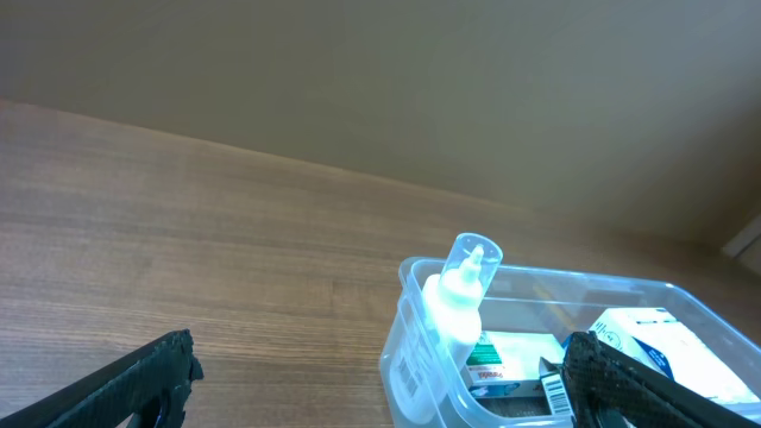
Prompt: Move the jaws to point at the container seen at x=409, y=357: how far each way? Reply in plain English.
Response: About 2.0 centimeters to the right and 12.8 centimeters down.

Prompt: The container seen at x=409, y=357: still ahead of the fingertips after they advance 30 centimeters in the direction they face? (yes/no)
Response: no

